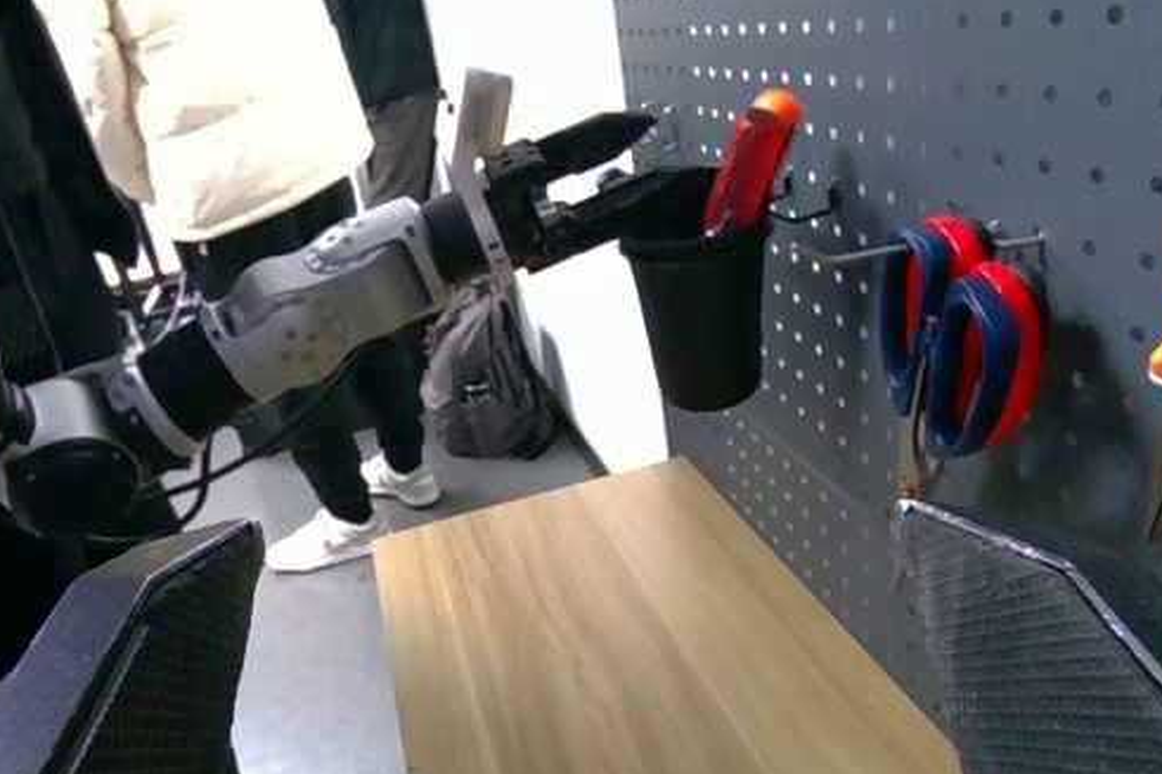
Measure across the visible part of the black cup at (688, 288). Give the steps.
Actual size: about 6.0 cm
Edges: (637, 286), (760, 293)
Size in the image = sqrt((760 - 637)^2 + (293 - 286)^2) = 123 px
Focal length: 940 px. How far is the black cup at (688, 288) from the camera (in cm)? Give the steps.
Distance from the camera = focal length * actual size / size in the image = 940 * 6.0 / 123 = 45.9 cm
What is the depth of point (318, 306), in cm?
46.6
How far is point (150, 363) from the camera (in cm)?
48.4
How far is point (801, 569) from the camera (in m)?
0.64
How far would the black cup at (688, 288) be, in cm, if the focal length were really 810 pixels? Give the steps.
Distance from the camera = focal length * actual size / size in the image = 810 * 6.0 / 123 = 39.5 cm
